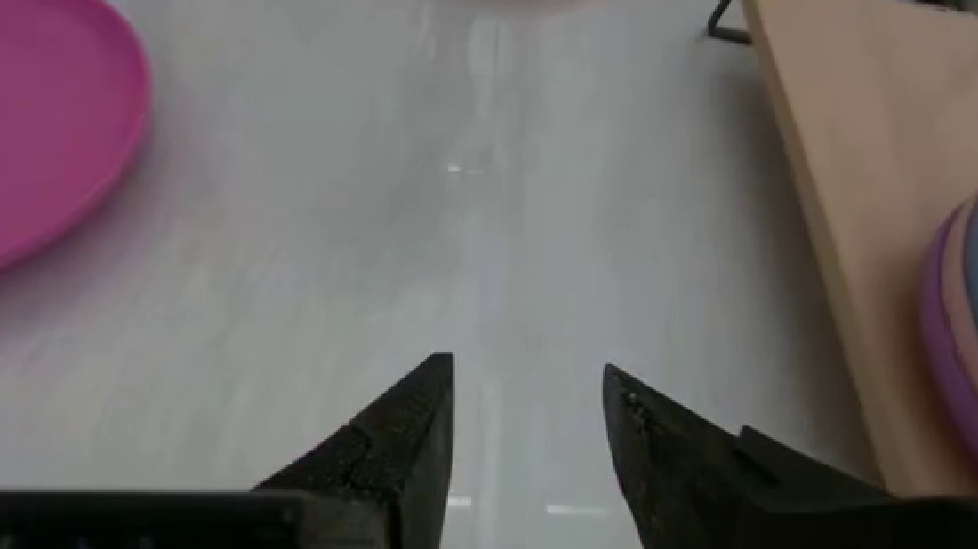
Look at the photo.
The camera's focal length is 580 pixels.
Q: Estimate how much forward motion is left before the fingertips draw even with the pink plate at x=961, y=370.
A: 9.2 cm
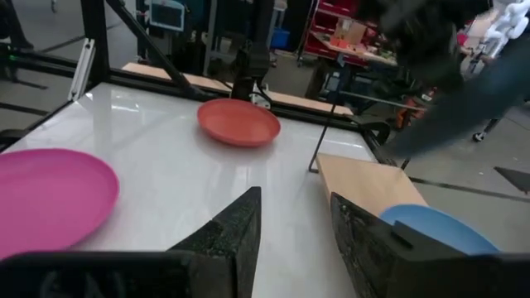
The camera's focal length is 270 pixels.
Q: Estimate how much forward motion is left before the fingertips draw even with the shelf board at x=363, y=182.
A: 34.3 cm
